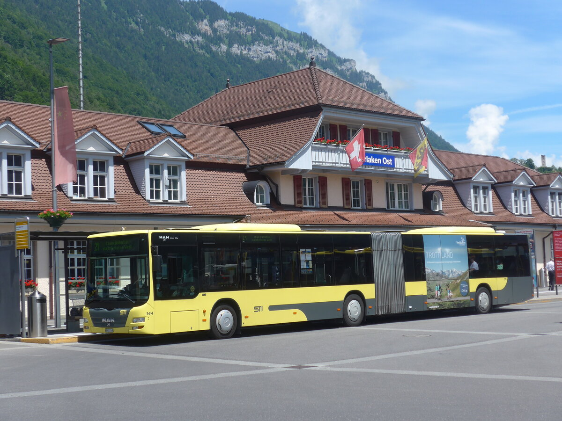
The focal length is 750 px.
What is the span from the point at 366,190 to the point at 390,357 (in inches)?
943

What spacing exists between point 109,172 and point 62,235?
812 cm

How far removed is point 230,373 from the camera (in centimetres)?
1211

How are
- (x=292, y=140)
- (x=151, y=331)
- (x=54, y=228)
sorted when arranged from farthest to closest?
(x=292, y=140)
(x=54, y=228)
(x=151, y=331)

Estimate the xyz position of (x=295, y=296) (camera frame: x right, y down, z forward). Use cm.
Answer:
(39, 237, 2061)

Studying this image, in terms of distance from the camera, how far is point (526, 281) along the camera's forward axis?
27859 millimetres

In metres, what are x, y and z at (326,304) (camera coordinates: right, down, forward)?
(1.31, 2.69, 21.41)

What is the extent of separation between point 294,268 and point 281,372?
28.8 feet

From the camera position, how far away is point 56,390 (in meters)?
10.6

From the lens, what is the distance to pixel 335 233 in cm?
2211

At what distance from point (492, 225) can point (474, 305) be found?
18.4m

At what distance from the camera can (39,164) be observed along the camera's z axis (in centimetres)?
2605

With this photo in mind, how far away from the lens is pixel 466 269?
84.4ft

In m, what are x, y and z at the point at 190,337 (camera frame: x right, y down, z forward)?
(-2.44, 3.42, 20.20)

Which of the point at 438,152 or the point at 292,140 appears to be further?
the point at 438,152

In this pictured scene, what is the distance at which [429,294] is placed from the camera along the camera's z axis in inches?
954

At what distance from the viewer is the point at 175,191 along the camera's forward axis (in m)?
29.8

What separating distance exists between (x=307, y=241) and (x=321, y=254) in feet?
1.88

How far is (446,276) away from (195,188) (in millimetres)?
11072

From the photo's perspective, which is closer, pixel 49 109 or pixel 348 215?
pixel 49 109

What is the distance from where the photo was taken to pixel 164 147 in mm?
29328

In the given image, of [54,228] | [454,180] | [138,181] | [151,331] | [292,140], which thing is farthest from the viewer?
[454,180]

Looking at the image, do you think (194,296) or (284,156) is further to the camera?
(284,156)
